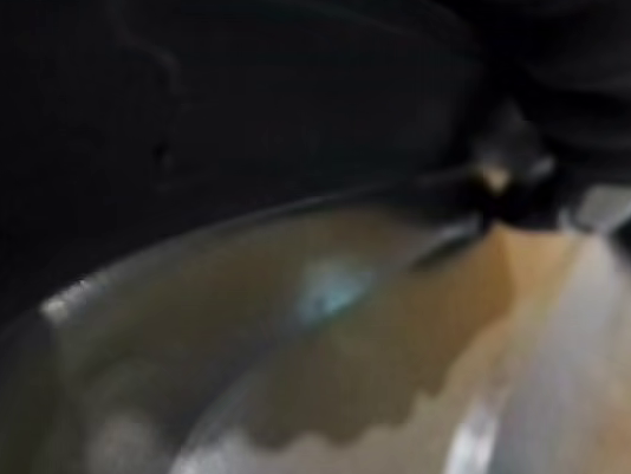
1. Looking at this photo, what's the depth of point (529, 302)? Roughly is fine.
It's 0.15 m away.
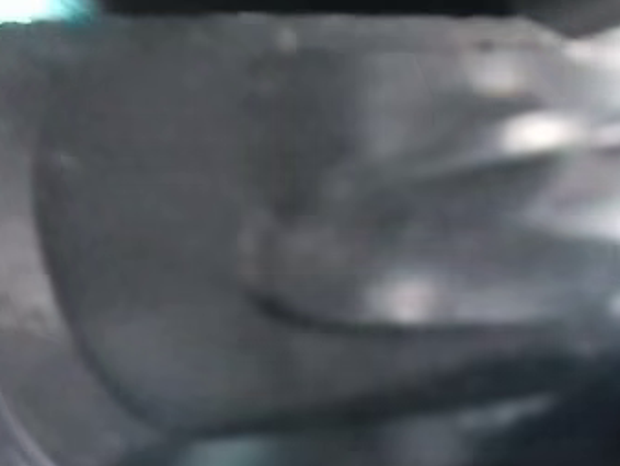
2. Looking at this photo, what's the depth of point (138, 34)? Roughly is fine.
It's 0.06 m away.
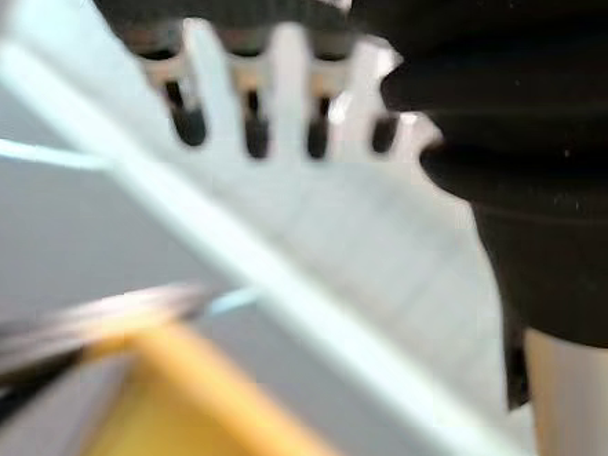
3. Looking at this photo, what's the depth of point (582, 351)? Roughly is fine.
It's 0.16 m away.
